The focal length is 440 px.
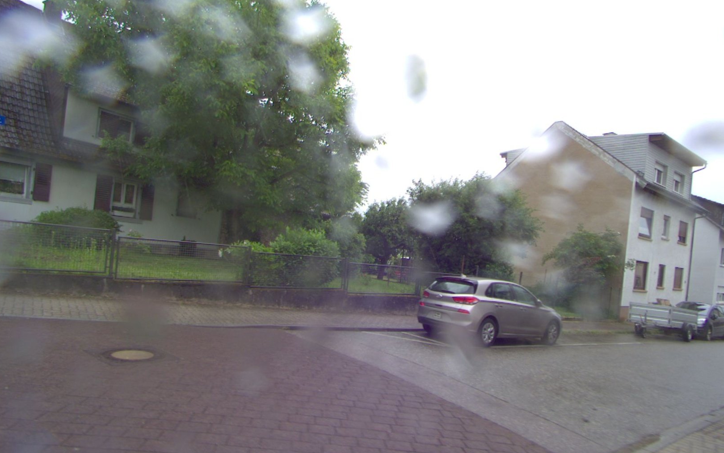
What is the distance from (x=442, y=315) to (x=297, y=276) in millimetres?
3747

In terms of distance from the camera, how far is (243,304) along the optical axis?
32.4 feet

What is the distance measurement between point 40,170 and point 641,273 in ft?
93.9

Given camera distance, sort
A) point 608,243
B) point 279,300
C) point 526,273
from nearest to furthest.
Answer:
point 279,300
point 608,243
point 526,273

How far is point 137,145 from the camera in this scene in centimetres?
1932

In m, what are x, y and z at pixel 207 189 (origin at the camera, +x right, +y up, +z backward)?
(-6.53, 1.47, -19.28)

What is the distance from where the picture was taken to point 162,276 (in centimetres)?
1056

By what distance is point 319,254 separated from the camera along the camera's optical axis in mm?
11386

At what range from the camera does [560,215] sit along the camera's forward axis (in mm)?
24720

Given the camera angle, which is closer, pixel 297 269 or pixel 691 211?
pixel 297 269

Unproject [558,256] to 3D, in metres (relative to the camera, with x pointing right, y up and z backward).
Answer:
(9.82, -1.44, -21.40)

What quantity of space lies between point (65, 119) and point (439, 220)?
48.1ft

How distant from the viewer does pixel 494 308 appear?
366 inches

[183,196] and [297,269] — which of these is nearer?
[297,269]

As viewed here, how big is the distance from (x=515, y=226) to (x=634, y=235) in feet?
29.2

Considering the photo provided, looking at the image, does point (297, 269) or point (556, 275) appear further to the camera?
point (556, 275)

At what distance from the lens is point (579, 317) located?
1899cm

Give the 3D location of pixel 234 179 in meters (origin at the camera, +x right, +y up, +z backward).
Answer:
(-4.17, 1.47, -15.00)

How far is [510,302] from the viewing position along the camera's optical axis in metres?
9.67

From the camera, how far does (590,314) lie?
21.1 metres

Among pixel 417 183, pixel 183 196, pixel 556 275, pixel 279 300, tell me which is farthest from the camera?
pixel 556 275

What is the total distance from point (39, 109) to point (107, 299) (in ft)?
42.2

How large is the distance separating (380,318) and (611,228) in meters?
16.6
